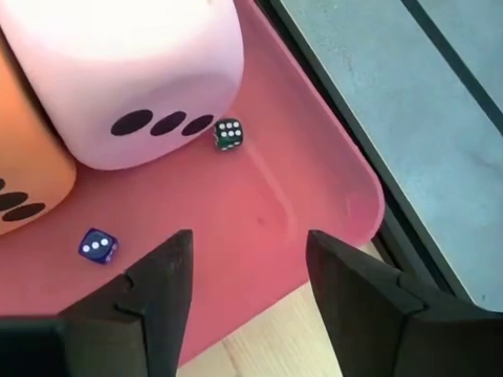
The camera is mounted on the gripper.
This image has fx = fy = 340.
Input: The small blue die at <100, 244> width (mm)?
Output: Around 16 mm across.
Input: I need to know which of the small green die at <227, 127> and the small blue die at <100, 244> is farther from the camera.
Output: The small green die is farther.
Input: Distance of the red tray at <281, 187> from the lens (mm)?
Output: It's 193 mm away.
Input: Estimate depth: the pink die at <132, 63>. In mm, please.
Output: The pink die at <132, 63> sits about 116 mm away.
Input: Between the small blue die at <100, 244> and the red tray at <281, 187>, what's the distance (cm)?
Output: It comes to 10.1 cm.
